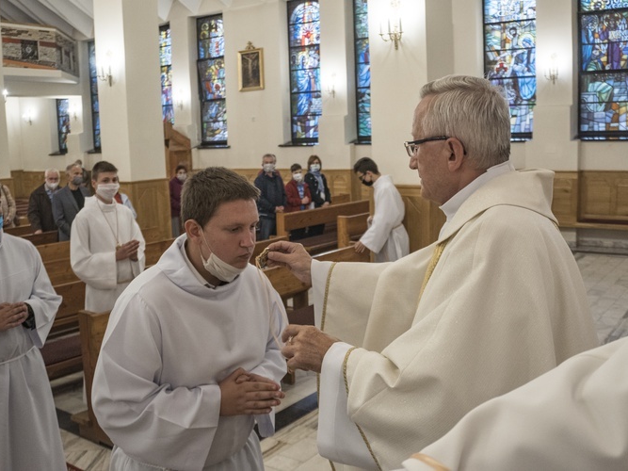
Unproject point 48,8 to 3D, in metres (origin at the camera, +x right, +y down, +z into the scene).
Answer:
(-7.62, -6.50, 20.13)

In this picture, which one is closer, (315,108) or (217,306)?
(217,306)

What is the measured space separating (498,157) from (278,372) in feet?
3.70

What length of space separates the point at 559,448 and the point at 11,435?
3.30 meters

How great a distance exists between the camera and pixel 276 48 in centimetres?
1641

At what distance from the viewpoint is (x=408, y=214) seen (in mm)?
8896

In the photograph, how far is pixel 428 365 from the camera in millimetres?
1788

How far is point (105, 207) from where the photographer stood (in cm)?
572

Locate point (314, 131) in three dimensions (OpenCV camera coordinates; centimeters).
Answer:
(0, -247, 1659)

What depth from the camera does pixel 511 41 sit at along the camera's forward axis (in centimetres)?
1345

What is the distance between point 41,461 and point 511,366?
106 inches

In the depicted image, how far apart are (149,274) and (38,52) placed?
1790 centimetres

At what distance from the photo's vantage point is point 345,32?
15.2 metres

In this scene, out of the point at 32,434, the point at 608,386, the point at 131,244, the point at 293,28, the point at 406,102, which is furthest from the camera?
the point at 293,28

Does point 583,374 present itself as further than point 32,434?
No

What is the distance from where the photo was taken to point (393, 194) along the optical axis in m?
8.41

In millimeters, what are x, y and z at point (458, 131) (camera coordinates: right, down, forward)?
(454, -326, 2184)

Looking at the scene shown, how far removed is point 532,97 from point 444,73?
16.9 feet

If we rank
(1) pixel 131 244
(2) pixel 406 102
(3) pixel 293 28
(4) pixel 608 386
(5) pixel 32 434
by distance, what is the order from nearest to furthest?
(4) pixel 608 386 → (5) pixel 32 434 → (1) pixel 131 244 → (2) pixel 406 102 → (3) pixel 293 28

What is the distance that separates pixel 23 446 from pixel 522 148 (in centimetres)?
1140

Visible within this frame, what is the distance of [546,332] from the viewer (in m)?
1.90

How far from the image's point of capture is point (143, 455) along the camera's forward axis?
235cm

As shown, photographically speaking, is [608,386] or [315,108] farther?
[315,108]
